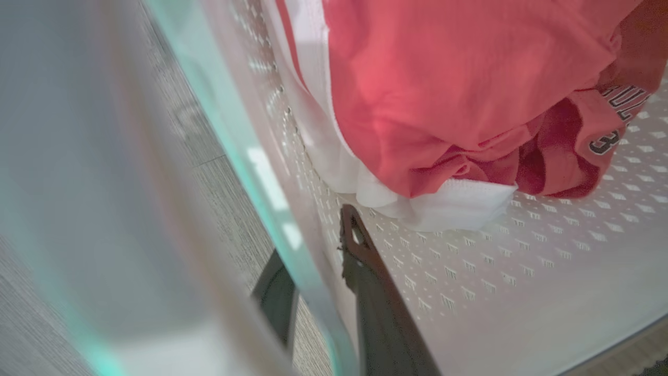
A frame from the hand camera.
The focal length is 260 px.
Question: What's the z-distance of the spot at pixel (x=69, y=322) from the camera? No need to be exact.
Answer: 239 millimeters

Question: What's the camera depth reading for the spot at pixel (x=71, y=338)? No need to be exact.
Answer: 248 millimeters

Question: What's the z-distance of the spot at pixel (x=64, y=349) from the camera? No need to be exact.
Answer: 252 millimeters

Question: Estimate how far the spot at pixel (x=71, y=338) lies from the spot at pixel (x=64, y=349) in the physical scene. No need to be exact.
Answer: 20 millimeters

